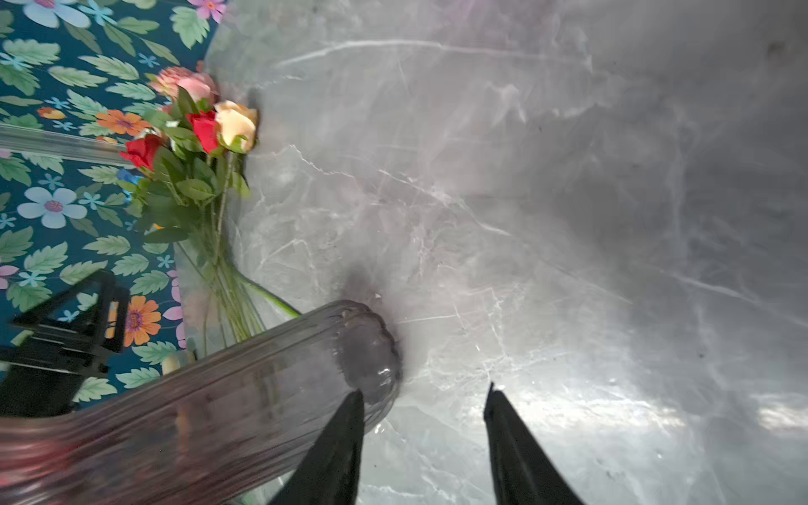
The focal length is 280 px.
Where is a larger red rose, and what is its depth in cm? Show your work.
Location: (141, 150)
Opposite edges: (135, 165), (146, 135)
Size in pixels = sqrt((146 - 135)^2 + (165 - 135)^2) = 32 px
Physical size: about 4.5 cm
Depth = focal length * physical size / size in pixels = 280 * 4.5 / 32 = 39.4 cm
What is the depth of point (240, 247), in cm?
43.5
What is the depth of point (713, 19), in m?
0.123
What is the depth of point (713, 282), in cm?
12.5
